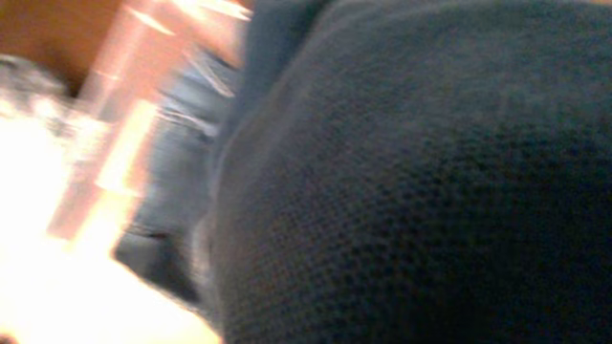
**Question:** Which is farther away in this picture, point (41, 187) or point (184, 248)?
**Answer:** point (41, 187)

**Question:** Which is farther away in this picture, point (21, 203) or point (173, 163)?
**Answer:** point (21, 203)

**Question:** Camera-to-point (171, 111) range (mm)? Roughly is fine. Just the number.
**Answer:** 270

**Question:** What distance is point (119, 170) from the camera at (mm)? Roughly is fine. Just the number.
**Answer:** 285

